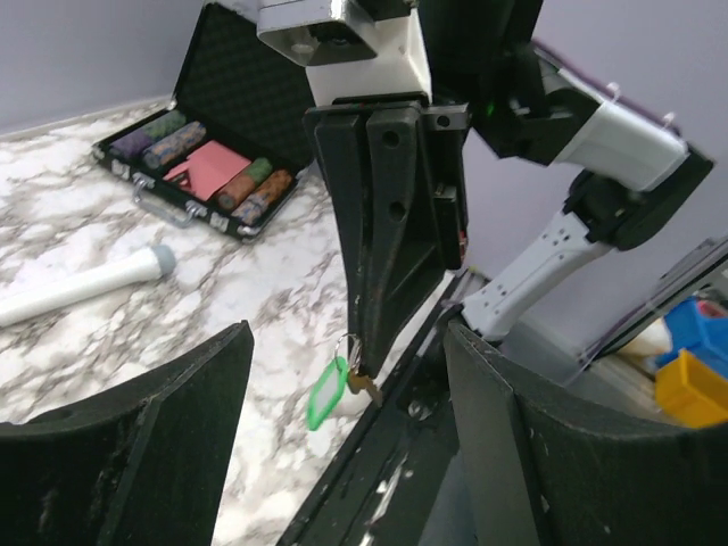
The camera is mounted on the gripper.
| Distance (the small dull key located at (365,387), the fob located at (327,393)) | 2.3 cm |
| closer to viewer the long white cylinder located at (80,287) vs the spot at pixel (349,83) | the spot at pixel (349,83) |
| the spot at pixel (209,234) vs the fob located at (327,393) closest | the fob located at (327,393) |
